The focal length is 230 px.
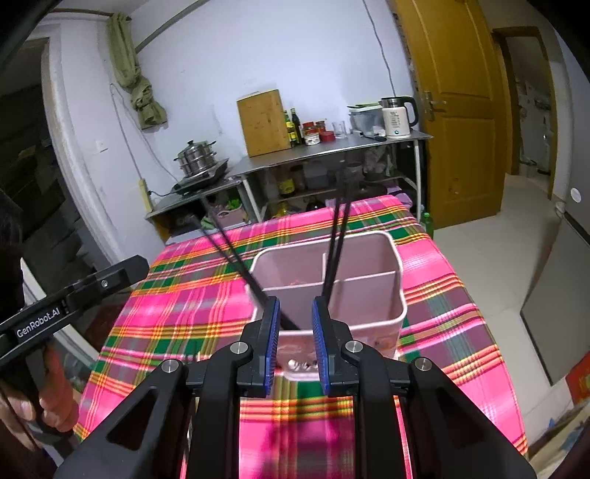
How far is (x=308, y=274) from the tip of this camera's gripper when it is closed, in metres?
0.144

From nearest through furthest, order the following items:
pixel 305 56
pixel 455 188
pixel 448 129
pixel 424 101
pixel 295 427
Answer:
pixel 295 427, pixel 424 101, pixel 448 129, pixel 305 56, pixel 455 188

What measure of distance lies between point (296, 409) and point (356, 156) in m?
1.523

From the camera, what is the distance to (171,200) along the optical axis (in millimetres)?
1346

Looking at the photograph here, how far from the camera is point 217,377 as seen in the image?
61 mm

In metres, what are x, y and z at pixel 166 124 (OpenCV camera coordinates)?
(-1.005, -0.978, 1.396)

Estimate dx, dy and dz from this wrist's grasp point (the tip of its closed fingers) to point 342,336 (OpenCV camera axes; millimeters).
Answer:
(20, 1, -40)

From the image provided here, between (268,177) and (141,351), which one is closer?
(141,351)

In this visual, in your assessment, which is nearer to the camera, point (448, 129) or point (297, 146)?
point (448, 129)

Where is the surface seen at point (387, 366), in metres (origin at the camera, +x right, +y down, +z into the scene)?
(0.035, 0.044, 0.071)

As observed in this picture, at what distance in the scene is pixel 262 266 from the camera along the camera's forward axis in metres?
0.259

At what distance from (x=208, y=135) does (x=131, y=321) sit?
4.906 feet

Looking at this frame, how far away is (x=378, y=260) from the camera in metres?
0.244

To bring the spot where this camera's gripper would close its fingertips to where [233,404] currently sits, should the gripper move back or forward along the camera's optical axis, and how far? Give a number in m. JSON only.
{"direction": "back", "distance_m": 0.076}

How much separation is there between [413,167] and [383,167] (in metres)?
0.215

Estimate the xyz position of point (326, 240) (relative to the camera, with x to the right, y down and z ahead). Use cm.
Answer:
(3.5, -0.8, 24.4)

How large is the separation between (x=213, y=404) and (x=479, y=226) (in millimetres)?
1959

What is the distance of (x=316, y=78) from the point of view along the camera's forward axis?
1.238 metres

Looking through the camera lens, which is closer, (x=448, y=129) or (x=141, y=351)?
(x=141, y=351)

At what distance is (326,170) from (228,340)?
1392mm

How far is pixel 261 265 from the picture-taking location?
0.846 feet

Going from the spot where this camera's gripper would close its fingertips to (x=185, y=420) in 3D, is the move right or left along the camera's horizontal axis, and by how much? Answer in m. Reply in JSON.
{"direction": "left", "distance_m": 0.036}

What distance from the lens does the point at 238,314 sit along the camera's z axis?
376 millimetres

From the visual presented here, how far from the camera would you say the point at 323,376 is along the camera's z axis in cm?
7.2

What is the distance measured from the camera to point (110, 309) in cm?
165.0

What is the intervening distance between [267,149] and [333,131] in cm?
47.5

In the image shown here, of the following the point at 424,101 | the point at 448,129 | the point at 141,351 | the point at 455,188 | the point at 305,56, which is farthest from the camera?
the point at 455,188
